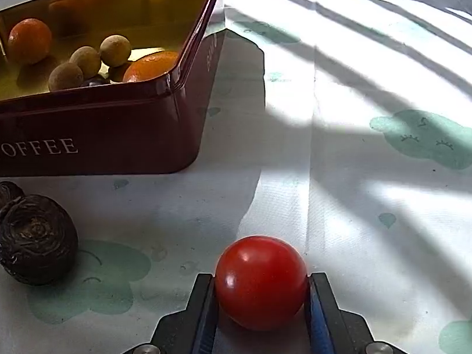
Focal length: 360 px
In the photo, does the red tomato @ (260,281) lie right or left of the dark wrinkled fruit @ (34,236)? Right.
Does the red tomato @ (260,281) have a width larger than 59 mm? No.
